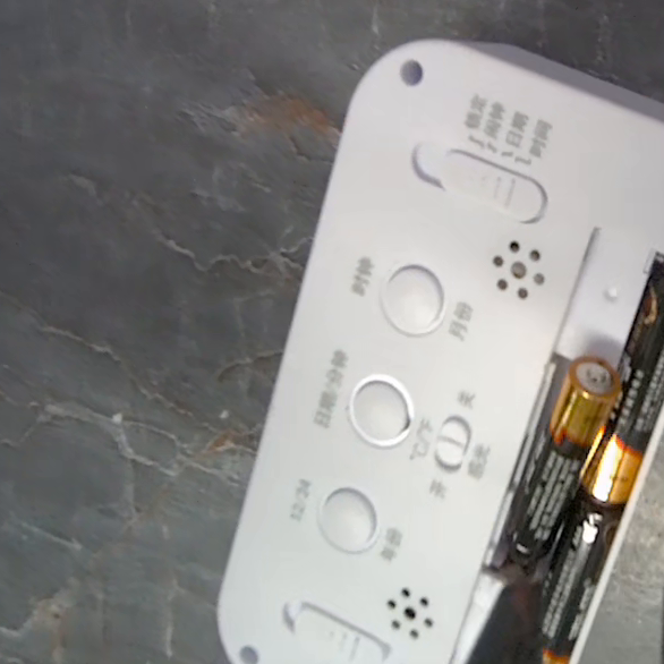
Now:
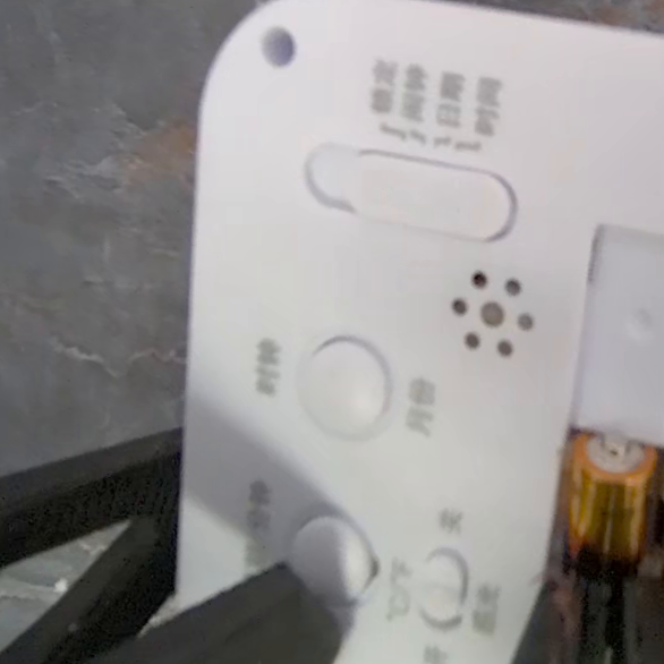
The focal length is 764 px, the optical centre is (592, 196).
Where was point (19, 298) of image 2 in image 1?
[137, 193]
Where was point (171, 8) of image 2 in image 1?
[308, 12]
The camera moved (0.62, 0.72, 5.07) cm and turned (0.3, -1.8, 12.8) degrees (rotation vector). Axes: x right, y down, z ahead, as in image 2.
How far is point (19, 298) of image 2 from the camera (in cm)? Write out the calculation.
Match in image 1: (137, 193)
Lens distortion: small
With the camera's turn undone = (137, 193) rotated by (-0.3, 1.8, -12.8) degrees = (179, 293)
Shift in x = 179 - 19 = 160 px
Pixels from centre = 179 - 592 = -413 px
Depth = (focal length * move right - pixels from centre * move ahead) / shift = (764 * 0.62 - (-413) * 5.07) / 160 = (473.68 - (-2093.91)) / 160 = 2567.59 / 160 = 16.0 cm
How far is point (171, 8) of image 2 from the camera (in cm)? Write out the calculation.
Match in image 1: (308, 12)
Lens distortion: small, but non-square pixels can throw off triangulation
Estimated depth ≈ 14.4 cm
